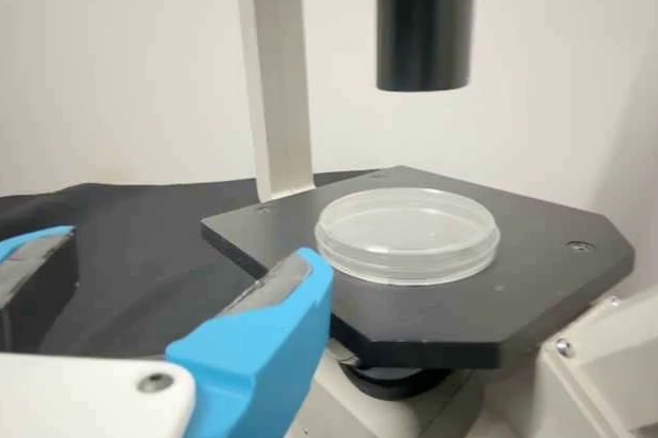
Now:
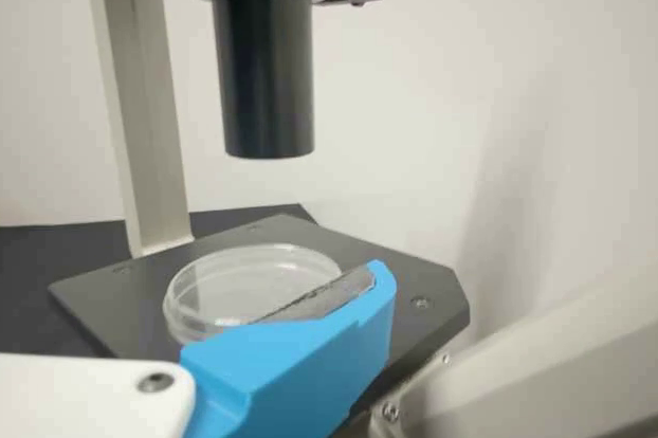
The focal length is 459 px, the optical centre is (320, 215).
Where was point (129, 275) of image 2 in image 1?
[270, 214]
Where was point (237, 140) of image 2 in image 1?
[390, 71]
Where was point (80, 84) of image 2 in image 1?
[187, 50]
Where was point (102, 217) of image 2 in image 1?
[204, 179]
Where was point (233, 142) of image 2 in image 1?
[385, 74]
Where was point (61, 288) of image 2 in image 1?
[213, 222]
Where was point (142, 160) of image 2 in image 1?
[273, 107]
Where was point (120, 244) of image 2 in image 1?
[223, 204]
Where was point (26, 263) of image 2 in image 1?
[143, 218]
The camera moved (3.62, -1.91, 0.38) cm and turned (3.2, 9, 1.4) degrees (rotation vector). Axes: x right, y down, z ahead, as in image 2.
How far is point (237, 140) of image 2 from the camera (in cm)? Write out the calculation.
Match in image 1: (390, 71)
Lens distortion: small
With the camera's turn undone = (390, 71) rotated by (-3.2, -9, -1.4) degrees = (314, 99)
Disparity in x = 314 - 237 = 77 px
Pixels from centre = 314 - 320 = -6 px
Depth = (focal length * move right - pixels from centre * move ahead) / disparity = (459 * 3.62 - (-6) * 0.38) / 77 = (1661.58 - (-2.28)) / 77 = 1663.86 / 77 = 21.6 cm
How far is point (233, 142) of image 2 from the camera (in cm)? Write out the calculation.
Match in image 1: (385, 74)
Lens distortion: small
With the camera's turn undone = (385, 74) rotated by (-3.2, -9, -1.4) degrees = (309, 102)
Disparity in x = 309 - 233 = 76 px
Pixels from centre = 309 - 320 = -11 px
Depth = (focal length * move right - pixels from centre * move ahead) / disparity = (459 * 3.62 - (-11) * 0.38) / 76 = (1661.58 - (-4.18)) / 76 = 1665.76 / 76 = 21.9 cm
